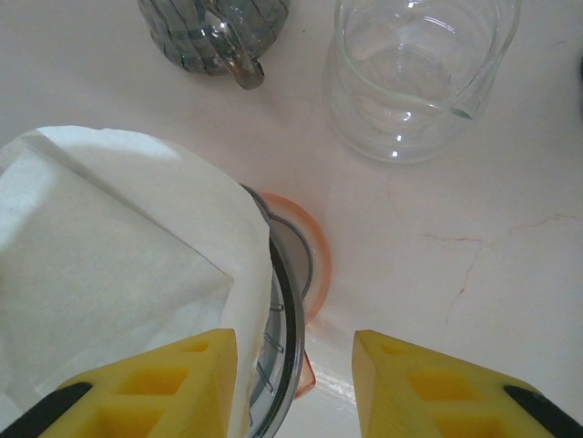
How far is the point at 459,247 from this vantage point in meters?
0.240

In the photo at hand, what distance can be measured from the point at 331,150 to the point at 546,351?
0.194m

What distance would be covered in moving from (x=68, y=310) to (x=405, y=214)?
0.204 m

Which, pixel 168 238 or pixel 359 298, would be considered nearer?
pixel 168 238

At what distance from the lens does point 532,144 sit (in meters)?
0.232

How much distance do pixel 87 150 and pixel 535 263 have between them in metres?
0.258

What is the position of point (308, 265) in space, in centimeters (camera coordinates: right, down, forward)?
(1.3, 3.3, 25.8)

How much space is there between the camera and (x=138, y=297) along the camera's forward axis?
12.2 centimetres

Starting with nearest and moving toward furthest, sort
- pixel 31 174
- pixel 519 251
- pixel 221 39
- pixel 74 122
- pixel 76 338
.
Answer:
pixel 31 174
pixel 76 338
pixel 221 39
pixel 519 251
pixel 74 122

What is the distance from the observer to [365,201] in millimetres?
253

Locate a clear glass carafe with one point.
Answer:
[410,73]

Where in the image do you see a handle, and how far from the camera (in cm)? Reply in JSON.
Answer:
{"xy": [214, 32], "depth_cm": 19.1}

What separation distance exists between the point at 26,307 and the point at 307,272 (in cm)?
17.5

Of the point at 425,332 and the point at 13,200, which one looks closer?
the point at 13,200

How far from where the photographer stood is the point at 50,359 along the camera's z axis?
0.116 m

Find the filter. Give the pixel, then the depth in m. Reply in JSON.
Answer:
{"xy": [118, 246], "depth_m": 0.115}

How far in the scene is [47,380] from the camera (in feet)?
0.373

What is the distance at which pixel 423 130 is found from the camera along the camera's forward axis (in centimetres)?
24.4

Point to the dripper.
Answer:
(290, 274)

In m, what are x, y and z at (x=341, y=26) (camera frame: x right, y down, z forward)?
(0.037, -0.139, 0.256)

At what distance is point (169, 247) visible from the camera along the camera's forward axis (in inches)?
4.55
